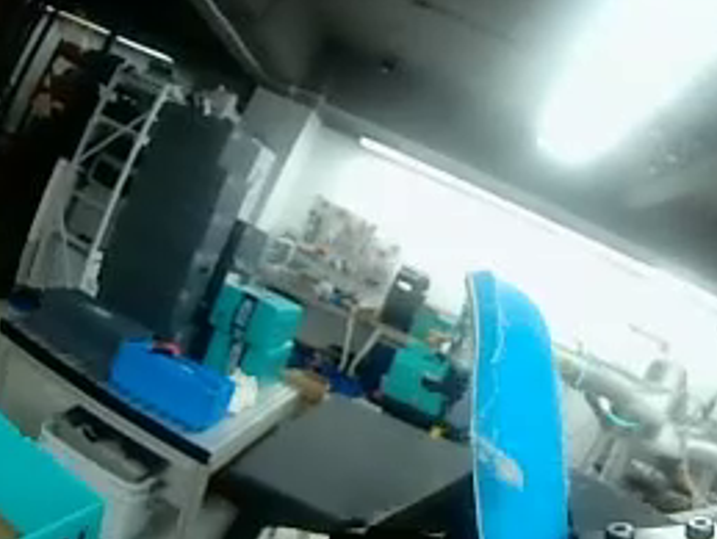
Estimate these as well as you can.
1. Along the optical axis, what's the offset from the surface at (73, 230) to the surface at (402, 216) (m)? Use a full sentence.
The distance from the camera to the surface at (402, 216) exceeds that to the surface at (73, 230) by 1.09 m.
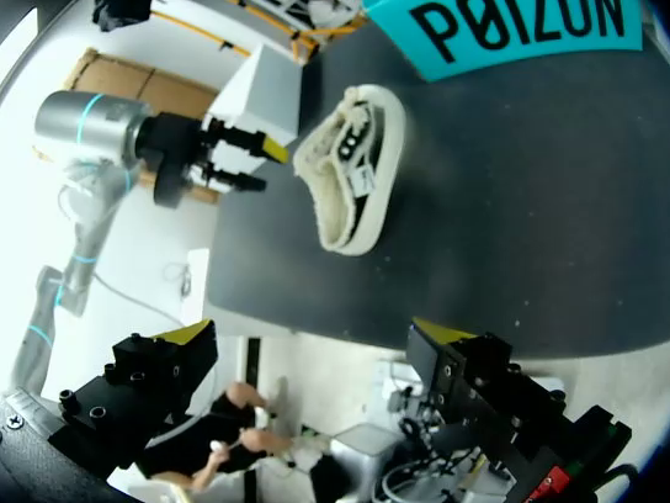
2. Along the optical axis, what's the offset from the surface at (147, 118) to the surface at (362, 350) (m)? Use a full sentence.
The distance from the camera to the surface at (362, 350) exceeds that to the surface at (147, 118) by 0.98 m.
